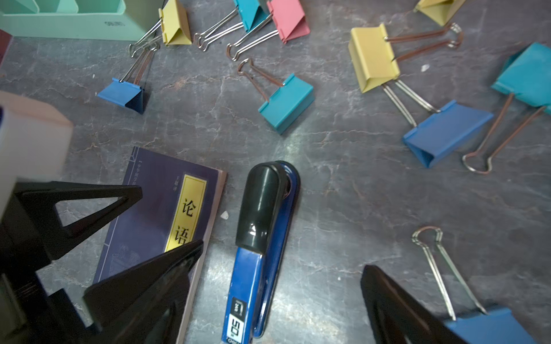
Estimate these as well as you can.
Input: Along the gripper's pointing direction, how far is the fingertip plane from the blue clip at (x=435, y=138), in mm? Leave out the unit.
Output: 95
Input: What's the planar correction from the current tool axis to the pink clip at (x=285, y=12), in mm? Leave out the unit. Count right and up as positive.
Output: (+13, +137)
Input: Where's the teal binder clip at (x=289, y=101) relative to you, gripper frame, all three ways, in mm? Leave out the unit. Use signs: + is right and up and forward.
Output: (+16, +59, +139)
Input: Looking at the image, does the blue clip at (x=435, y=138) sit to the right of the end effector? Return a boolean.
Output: true
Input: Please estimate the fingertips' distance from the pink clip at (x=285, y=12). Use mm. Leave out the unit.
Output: 240
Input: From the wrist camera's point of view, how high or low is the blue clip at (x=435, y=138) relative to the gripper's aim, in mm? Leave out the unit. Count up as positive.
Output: +38
